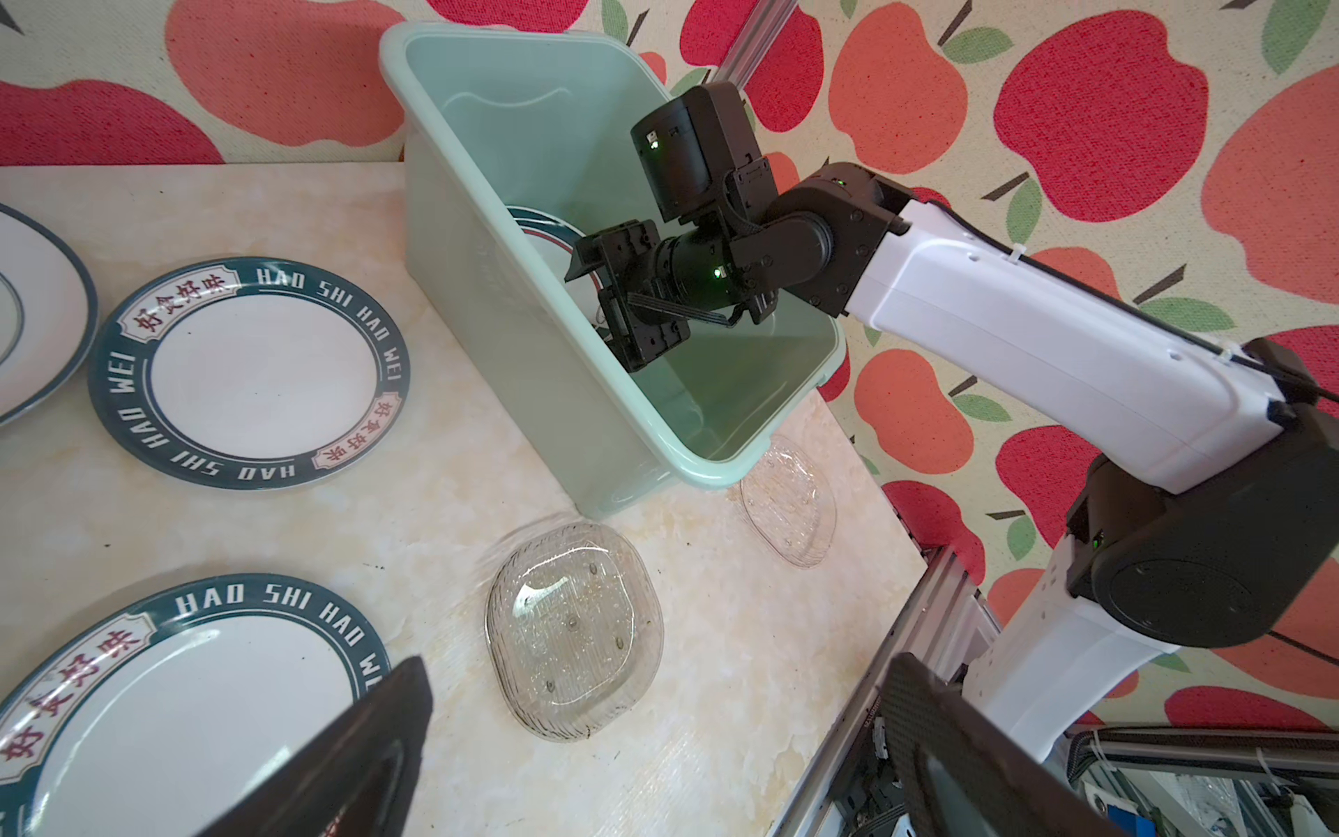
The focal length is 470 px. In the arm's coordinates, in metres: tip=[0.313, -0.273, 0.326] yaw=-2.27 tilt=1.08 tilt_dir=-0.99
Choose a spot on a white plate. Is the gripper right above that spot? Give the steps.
White plate: pixel (160, 716)
Spot straight below the gripper: (446, 705)
Error right in the image ≈ -0.152 m
Error up in the image ≈ -0.005 m
Image right, in the arm's axes = (cos(yaw), sin(yaw)) = (cos(-2.27), sin(-2.27)) = (-0.644, -0.765)
Image up, in the arm's axes = (-sin(yaw), cos(yaw)) = (0.765, -0.644)
Move = error right * image right + error up * image up = -0.152 * (-0.644, -0.765) + (-0.005) * (0.765, -0.644) = (0.094, 0.119) m
Target = tip + move = (0.313, -0.273) + (0.094, 0.119) = (0.407, -0.154) m
Length of the move = sqrt(0.094^2 + 0.119^2) = 0.152 m
Lined up (within 0.02 m)? 0.152 >= 0.02, so no
